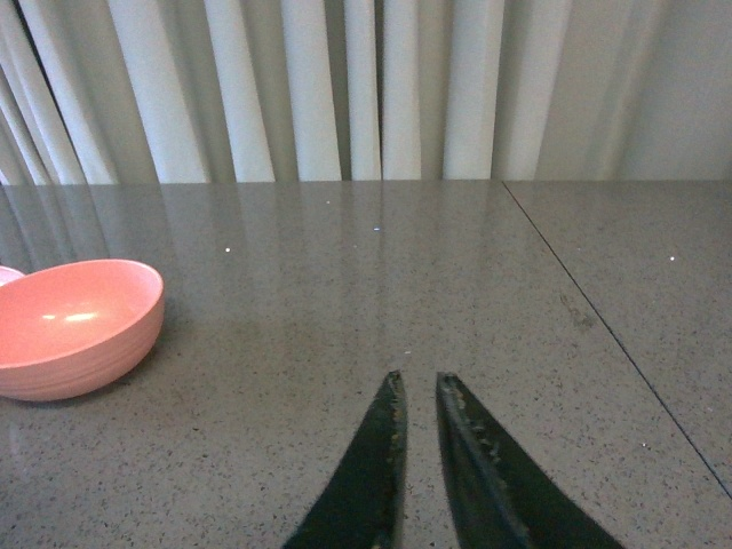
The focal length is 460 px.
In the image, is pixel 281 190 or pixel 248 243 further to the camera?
pixel 281 190

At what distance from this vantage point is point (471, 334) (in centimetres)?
37.6

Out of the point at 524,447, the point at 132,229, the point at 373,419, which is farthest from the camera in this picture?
the point at 132,229

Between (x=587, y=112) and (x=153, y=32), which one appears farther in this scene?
(x=587, y=112)

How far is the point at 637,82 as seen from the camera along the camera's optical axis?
674 millimetres

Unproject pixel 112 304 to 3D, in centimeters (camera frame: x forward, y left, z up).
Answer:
(38.3, 21.5, -2.1)

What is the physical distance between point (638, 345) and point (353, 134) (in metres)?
0.497

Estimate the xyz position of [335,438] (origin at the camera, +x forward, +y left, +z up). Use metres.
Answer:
(0.286, 0.019, -0.100)

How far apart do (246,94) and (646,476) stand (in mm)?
652

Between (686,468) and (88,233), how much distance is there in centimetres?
63.7

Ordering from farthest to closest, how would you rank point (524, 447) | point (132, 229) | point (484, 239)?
point (132, 229) > point (484, 239) > point (524, 447)

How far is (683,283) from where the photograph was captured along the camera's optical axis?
0.441 m

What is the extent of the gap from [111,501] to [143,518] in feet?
0.080

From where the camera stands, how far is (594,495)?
0.249m

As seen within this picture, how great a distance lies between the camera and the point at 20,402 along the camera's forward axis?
0.317m

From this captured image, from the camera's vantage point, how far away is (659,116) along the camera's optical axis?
69.1 cm

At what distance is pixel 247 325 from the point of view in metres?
0.392

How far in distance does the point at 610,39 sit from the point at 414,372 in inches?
23.53

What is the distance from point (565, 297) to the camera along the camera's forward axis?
0.422 metres

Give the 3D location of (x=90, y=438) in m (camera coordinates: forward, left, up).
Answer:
(0.288, 0.176, -0.101)

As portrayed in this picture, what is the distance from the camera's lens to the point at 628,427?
0.950 feet

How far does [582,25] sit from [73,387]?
728 mm

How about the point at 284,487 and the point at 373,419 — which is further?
the point at 284,487
